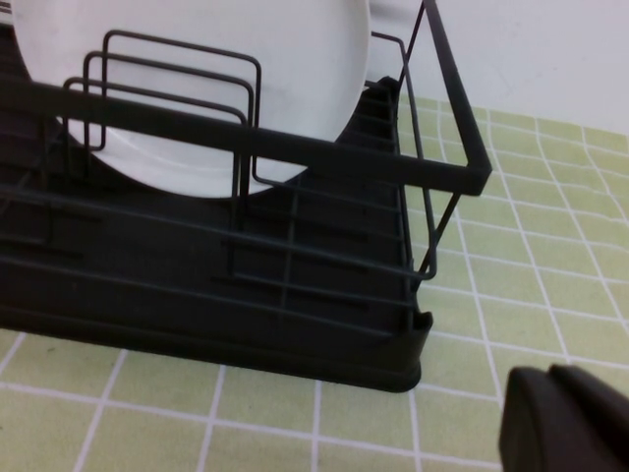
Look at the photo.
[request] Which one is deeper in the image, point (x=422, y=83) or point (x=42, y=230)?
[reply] My answer is point (x=422, y=83).
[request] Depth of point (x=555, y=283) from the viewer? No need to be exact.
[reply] Estimated at 0.42 m.
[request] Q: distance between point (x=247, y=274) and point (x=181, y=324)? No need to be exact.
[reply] I get 0.05 m.
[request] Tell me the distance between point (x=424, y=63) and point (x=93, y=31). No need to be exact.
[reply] Estimated: 0.34 m.
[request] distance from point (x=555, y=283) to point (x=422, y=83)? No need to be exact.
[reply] Best guess: 0.26 m.
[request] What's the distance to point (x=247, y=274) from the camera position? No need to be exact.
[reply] 0.33 m or so.
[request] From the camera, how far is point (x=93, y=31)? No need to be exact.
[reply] Approximately 0.35 m.
